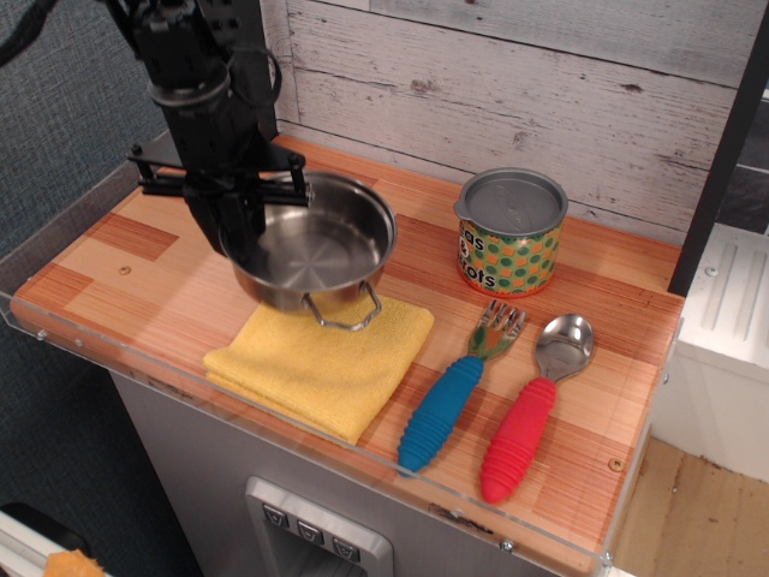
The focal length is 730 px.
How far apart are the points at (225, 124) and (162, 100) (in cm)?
3.5
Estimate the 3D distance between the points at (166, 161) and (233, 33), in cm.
7.9
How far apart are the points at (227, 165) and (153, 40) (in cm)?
7.3
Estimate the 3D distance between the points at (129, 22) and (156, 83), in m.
0.030
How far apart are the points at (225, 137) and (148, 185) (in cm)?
7.0
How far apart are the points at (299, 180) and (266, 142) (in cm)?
3.0
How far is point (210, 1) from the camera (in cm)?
34.4
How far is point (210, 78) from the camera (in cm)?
35.7
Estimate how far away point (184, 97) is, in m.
0.353
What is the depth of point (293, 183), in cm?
39.4
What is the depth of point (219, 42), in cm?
34.7
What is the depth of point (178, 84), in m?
0.355
